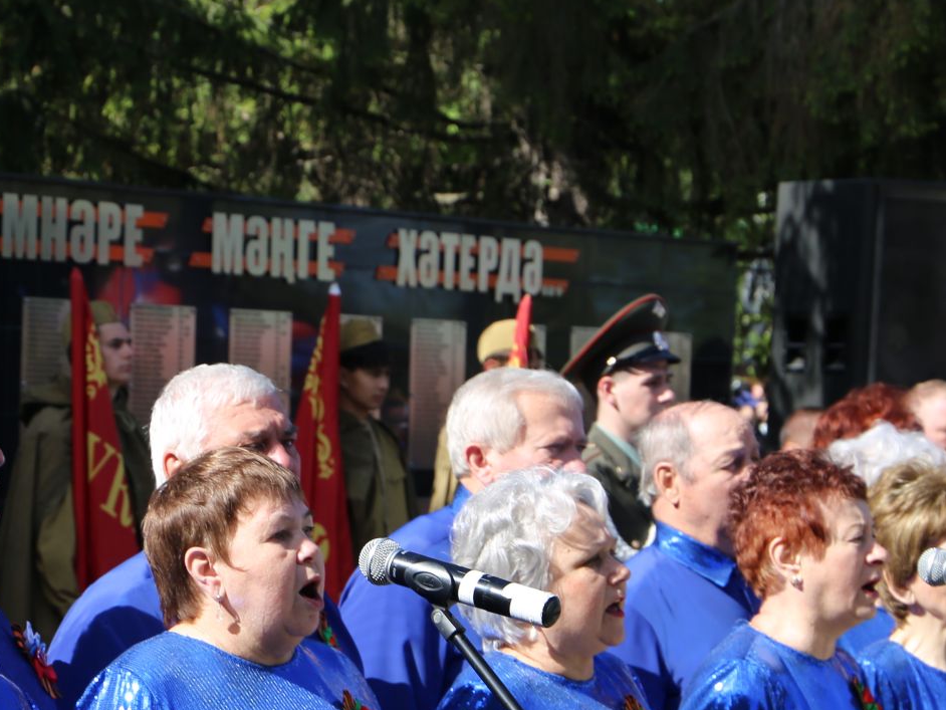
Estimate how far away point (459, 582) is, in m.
3.607
